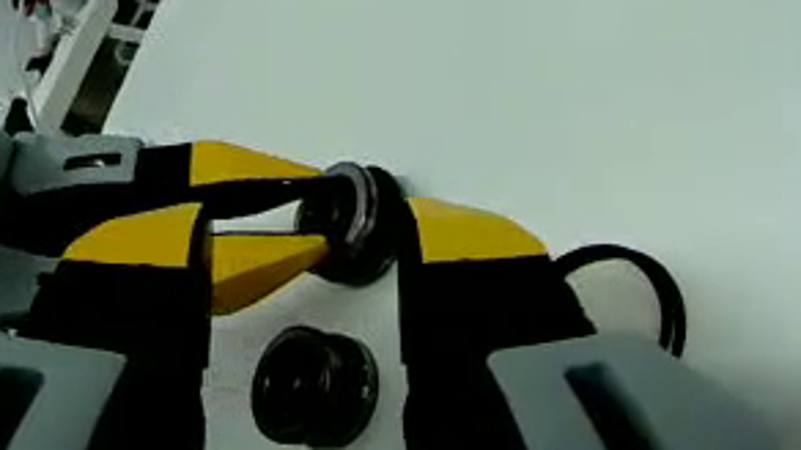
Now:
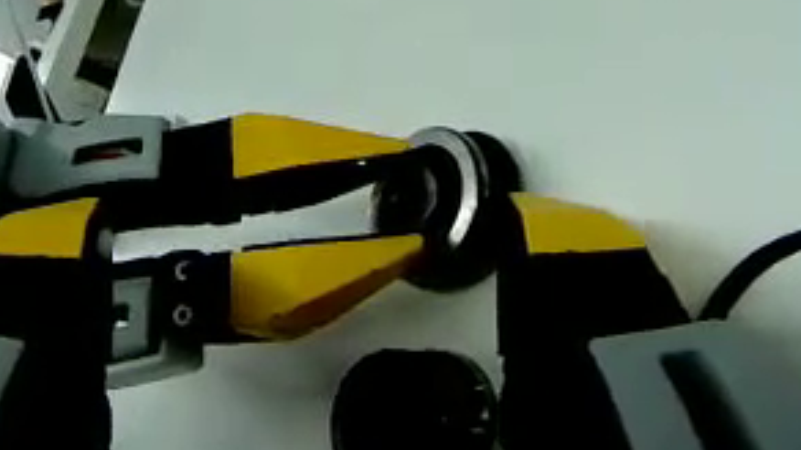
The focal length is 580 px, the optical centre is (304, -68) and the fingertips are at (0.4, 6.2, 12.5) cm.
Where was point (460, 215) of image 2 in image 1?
[354, 223]
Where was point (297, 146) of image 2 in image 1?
[240, 167]
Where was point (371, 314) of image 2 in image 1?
[288, 299]
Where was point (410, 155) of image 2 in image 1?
[323, 180]
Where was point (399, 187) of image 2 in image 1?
[314, 205]
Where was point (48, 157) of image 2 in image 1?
[44, 162]
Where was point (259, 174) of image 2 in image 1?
[208, 184]
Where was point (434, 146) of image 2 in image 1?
[342, 176]
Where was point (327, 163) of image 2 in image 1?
[260, 180]
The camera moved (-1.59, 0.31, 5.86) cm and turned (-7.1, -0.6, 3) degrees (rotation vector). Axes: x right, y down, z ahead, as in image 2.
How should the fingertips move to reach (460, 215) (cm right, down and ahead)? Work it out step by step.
Same point in image 1: (354, 223)
Lens distortion: too large to triangulate
Depth by eye ≈ 12.2 cm
Right of the camera ≈ 3.7 cm
Down from the camera ≈ 6.7 cm
From the fingertips = (right, down, depth) - fingertips = (3.7, 6.7, 12.2) - (0.4, 6.2, 12.5) = (3.3, 0.5, -0.3) cm
If I closed now, would that point be between the fingertips? maybe
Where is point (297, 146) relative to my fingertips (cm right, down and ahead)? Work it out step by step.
Same point in image 1: (240, 167)
Lens distortion: too large to triangulate
Depth by eye ≈ 14.6 cm
Right of the camera ≈ -0.2 cm
Down from the camera ≈ 5.7 cm
From the fingertips = (right, down, depth) - fingertips = (-0.2, 5.7, 14.6) - (0.4, 6.2, 12.5) = (-0.6, -0.5, 2.1) cm
If I closed now, would that point be between the fingertips? no
